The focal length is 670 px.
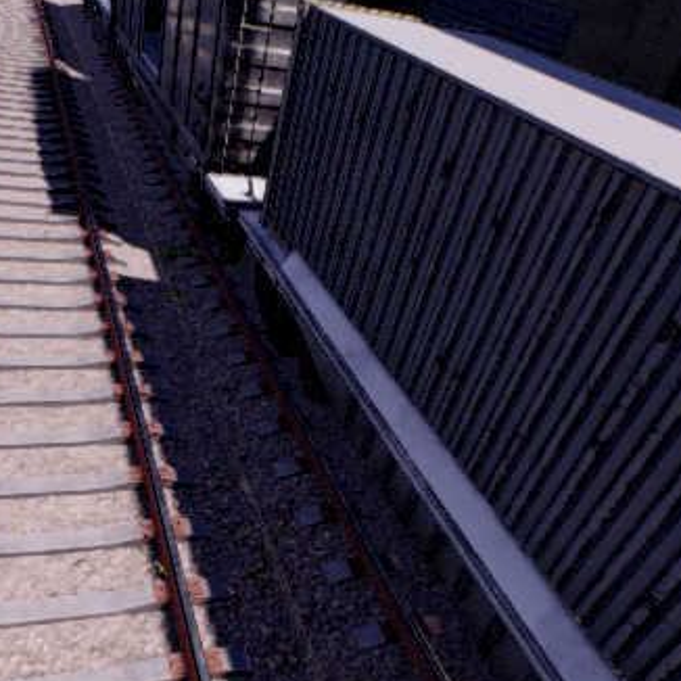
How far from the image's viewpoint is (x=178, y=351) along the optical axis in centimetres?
933

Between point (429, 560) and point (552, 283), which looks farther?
point (429, 560)

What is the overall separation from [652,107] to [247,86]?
6.04 metres

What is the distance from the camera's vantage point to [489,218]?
5.41 meters

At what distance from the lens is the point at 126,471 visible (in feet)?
22.0

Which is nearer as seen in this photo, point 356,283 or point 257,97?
point 356,283

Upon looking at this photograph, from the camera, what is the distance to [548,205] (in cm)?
489

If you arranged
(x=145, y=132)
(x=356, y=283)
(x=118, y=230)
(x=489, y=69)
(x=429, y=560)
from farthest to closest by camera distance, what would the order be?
(x=145, y=132)
(x=118, y=230)
(x=356, y=283)
(x=489, y=69)
(x=429, y=560)

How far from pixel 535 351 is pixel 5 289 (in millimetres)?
7826

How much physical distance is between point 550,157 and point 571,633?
308 centimetres

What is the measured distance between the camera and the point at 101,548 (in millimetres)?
5847

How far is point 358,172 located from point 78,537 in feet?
15.0

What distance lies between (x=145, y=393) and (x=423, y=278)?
12.2 feet

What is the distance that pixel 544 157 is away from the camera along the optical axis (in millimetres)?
4952

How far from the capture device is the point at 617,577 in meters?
4.10

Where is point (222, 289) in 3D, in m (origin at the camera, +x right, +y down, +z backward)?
(-1.96, -0.77, -10.96)

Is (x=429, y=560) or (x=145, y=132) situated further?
(x=145, y=132)

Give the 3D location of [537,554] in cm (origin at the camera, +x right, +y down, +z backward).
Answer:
(135, 151, -470)

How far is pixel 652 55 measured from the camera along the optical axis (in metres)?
10.00

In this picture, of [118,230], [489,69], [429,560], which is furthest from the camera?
[118,230]

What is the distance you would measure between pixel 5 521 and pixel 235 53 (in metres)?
7.53

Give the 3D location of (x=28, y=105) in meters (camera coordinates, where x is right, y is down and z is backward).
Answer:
(-8.07, -5.91, -17.45)

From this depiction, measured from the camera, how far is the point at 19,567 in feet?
17.9
